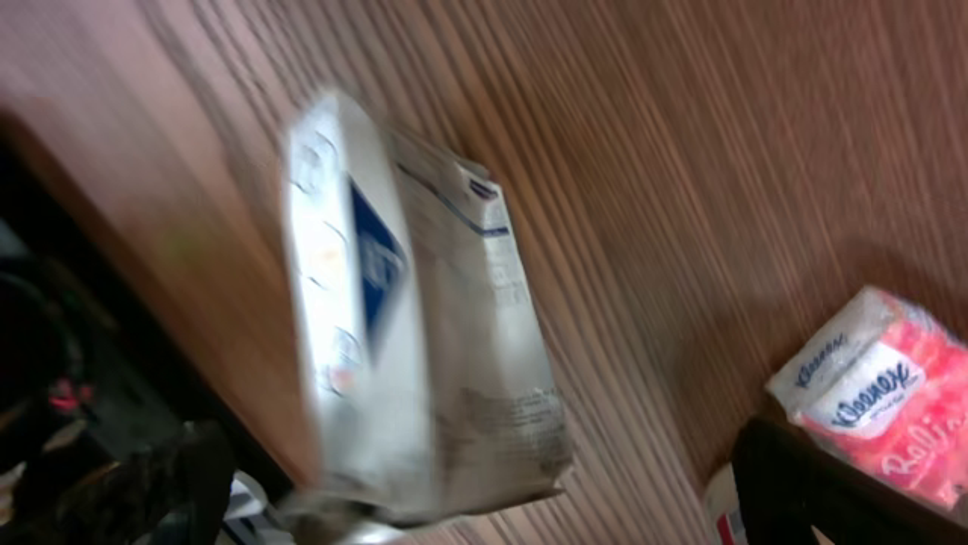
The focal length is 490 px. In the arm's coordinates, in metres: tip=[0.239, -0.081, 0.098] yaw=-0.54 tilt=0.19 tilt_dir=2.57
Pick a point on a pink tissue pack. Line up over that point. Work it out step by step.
Pink tissue pack: pixel (878, 397)
Spot straight below the gripper: (538, 235)
Gap right in the image ≈ 0.122 m
Gap up in the image ≈ -0.038 m
Image right, in the arm's axes = (cos(yaw), sin(yaw)) = (cos(-0.54), sin(-0.54)) = (0.858, -0.514)
Image up, in the arm's axes = (-sin(yaw), cos(yaw)) = (0.514, 0.858)
Move = gap right × image right + gap up × image up = 0.122 × (0.858, -0.514) + (-0.038) × (0.514, 0.858) = (0.085, -0.095) m
Target = tip + move = (0.239, -0.081) + (0.085, -0.095) = (0.324, -0.176) m
Distance to move = √(0.085² + (-0.095)²) = 0.127 m
Lined up already (within 0.02 m)? 0.127 ≥ 0.02, so no
